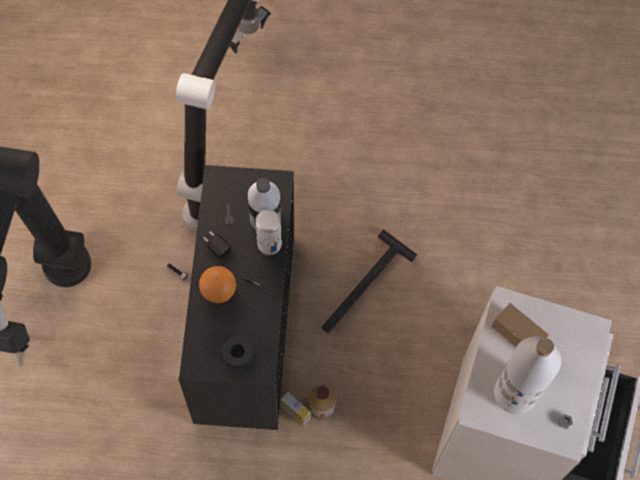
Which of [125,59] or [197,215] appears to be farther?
[125,59]

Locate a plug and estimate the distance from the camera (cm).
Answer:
(218, 245), 256.0 cm

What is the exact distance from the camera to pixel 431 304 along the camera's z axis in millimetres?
2949

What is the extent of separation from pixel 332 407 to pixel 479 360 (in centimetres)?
51.1

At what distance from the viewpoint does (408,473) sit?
277.6cm

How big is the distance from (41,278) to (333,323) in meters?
0.76

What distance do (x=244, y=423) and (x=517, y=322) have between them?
76.9cm

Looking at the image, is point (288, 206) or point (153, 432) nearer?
point (288, 206)

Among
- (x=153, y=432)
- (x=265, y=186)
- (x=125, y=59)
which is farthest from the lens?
(x=125, y=59)

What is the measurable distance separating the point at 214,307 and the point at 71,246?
49.2cm

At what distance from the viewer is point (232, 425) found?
2.80 m

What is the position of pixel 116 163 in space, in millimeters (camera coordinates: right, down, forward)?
(-546, -205, 3092)

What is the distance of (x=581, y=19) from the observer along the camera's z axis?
330.0 centimetres

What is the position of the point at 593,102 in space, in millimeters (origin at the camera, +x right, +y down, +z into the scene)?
(757, -381, 3193)

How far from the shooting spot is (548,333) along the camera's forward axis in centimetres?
240.0

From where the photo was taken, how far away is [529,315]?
2.42 metres

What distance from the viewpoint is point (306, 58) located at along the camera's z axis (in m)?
3.23

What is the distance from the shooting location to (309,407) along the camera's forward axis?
2.81m

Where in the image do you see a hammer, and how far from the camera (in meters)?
(370,276), 2.949 meters
